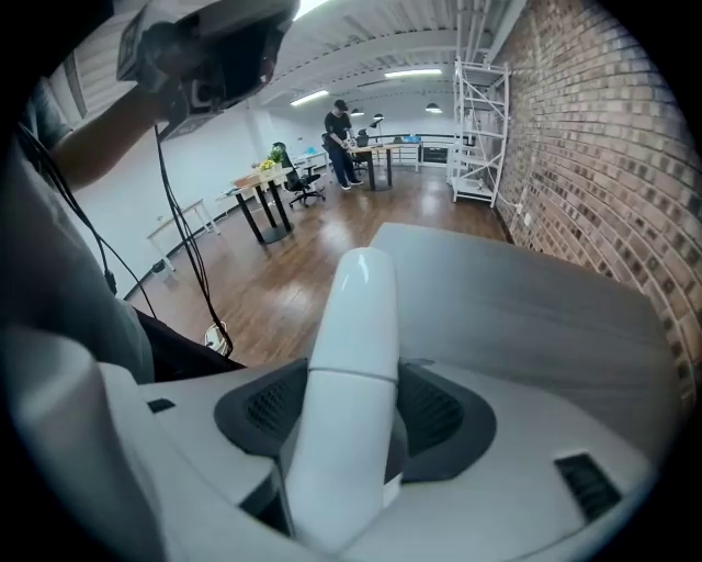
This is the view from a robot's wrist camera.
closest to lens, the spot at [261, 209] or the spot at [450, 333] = spot at [450, 333]
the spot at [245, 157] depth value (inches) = 144.6
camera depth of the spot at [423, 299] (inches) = 7.6
